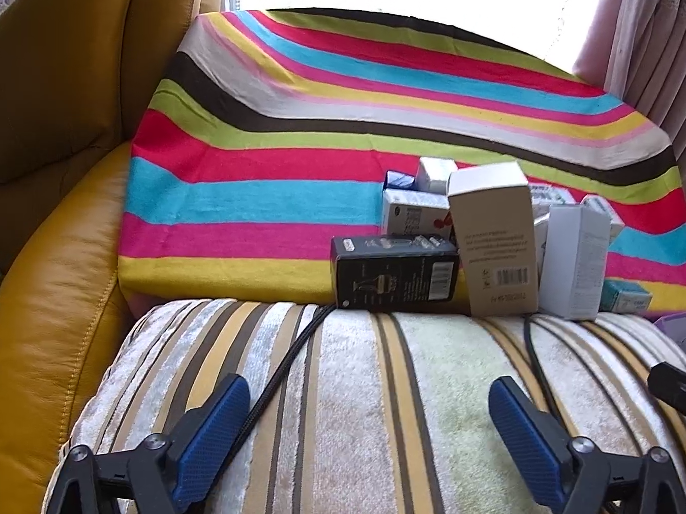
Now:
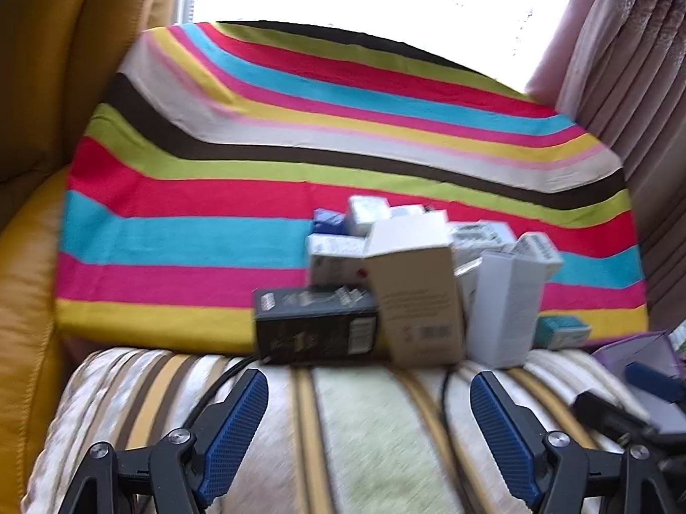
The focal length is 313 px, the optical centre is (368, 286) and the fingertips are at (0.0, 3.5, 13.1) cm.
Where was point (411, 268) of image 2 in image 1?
[492, 207]
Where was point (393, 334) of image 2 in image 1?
[472, 280]
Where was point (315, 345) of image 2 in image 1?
[395, 289]
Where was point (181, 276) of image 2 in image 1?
[252, 232]
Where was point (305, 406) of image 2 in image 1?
[389, 341]
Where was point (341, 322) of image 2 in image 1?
[422, 265]
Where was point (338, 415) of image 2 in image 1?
[425, 349]
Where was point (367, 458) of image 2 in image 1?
[458, 389]
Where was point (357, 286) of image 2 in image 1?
[433, 236]
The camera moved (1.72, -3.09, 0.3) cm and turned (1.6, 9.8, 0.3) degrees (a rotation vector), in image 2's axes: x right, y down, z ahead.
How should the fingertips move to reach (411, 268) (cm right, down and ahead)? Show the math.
Match in image 1: (492, 207)
Lens distortion: too large to triangulate
Estimated depth ≈ 17.5 cm
Right of the camera = (x - centre x) × depth / focal length = (411 - 368) × 17.5 / 313 = 2.4 cm
Down from the camera = (y - centre y) × depth / focal length = (268 - 286) × 17.5 / 313 = -1.0 cm
Offset = (right, down, depth) - fingertips = (2.4, -1.0, 17.5) - (0.0, 3.5, 13.1) = (2.4, -4.5, 4.4) cm
Between the fingers? no
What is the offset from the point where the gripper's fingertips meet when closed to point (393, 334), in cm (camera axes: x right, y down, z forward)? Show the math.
Match in image 1: (472, 280)
Lens distortion: small
With the camera's turn undone = (472, 280) rotated by (-1.6, -9.8, -0.3) degrees = (415, 288)
Disparity in y = 288 - 334 = -46 px
Pixels from centre = 288 - 286 = 2 px
Depth = (focal length × move down - pixels from centre × move ahead) / disparity = (313 × (-3.09) - 2 × 0.3) / (-46) = (-967.17 - 0.6) / (-46) = -967.77 / (-46) = 21.0 cm
Right of the camera = (x - centre x) × depth / focal length = (393 - 368) × 21.0 / 313 = 1.7 cm
Down from the camera = (y - centre y) × depth / focal length = (334 - 286) × 21.0 / 313 = 3.2 cm
Offset = (right, down, depth) - fingertips = (1.7, 3.2, 21.0) - (0.0, 3.5, 13.1) = (1.7, -0.3, 7.9) cm
Between the fingers? no
